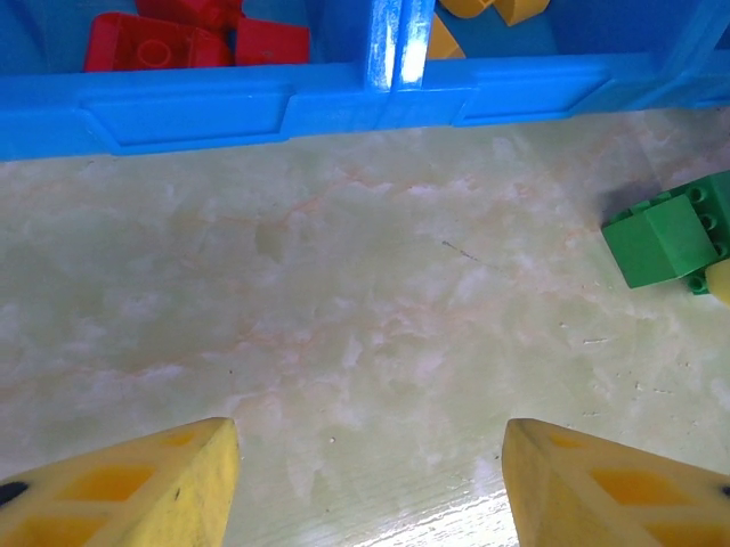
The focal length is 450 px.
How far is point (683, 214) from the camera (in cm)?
23.5
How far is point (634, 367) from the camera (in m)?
0.245
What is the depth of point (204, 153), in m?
0.215
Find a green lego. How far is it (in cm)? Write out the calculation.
Pixel: (657, 239)
Edge pixels: (640, 203), (677, 277)
Span in the image = sqrt((677 - 640)^2 + (277 - 203)^2) = 83 px
Real span: about 4.3 cm
Distance = focal length * real span / span in the image = 450 * 4.3 / 83 = 23.3 cm
